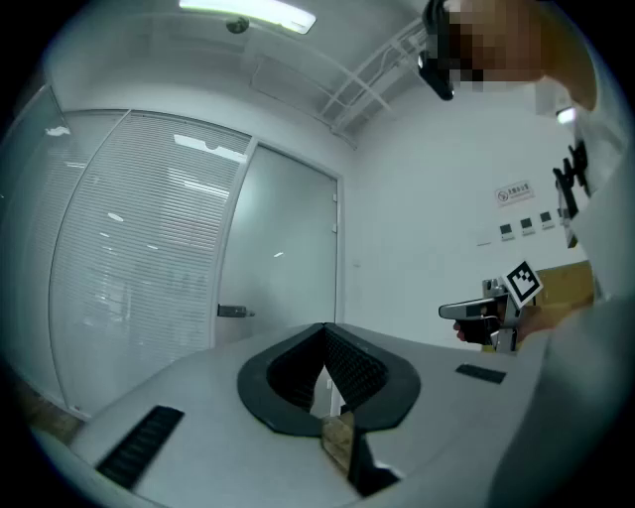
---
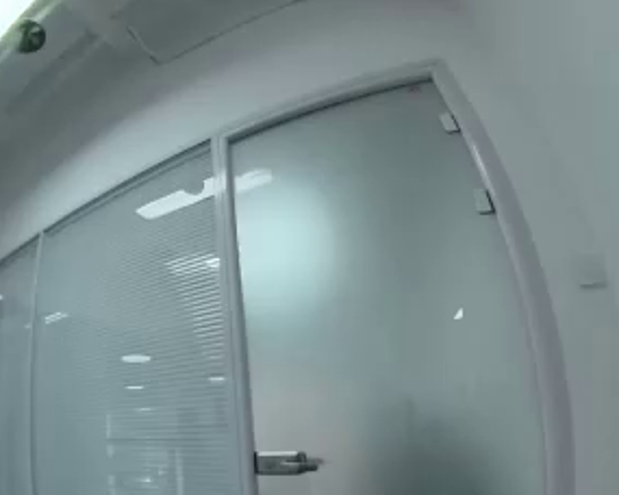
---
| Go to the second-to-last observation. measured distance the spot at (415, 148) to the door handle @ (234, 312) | 205.5 cm |
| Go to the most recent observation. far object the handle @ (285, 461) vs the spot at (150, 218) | the spot at (150, 218) |
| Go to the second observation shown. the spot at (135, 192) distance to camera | 148.6 cm |
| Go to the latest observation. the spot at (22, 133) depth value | 223.3 cm |
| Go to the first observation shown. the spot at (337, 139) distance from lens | 174.1 cm |
